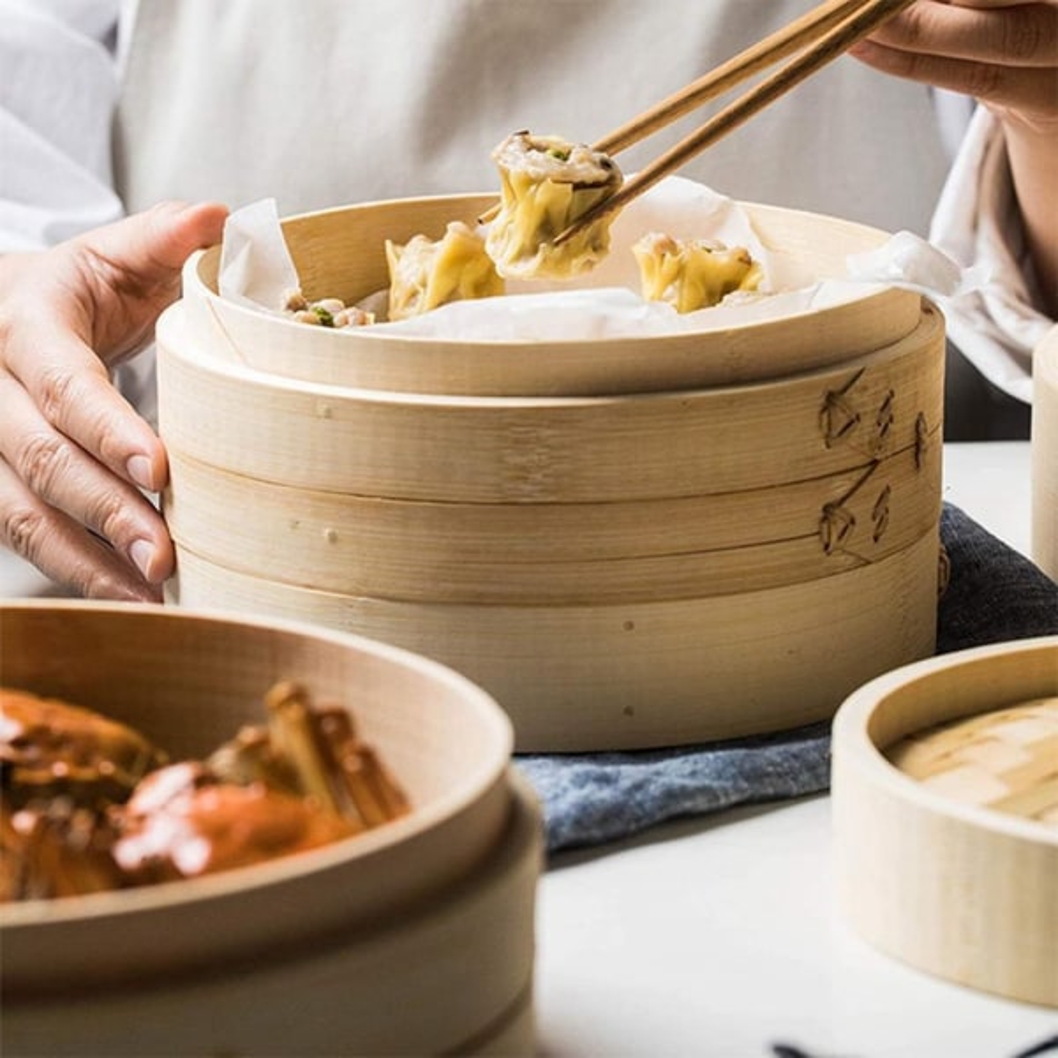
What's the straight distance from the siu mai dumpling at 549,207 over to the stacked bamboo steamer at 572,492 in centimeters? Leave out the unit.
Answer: 12.2
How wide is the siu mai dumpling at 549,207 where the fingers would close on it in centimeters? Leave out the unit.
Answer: 3.0
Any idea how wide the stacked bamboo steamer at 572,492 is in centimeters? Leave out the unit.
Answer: 19.4
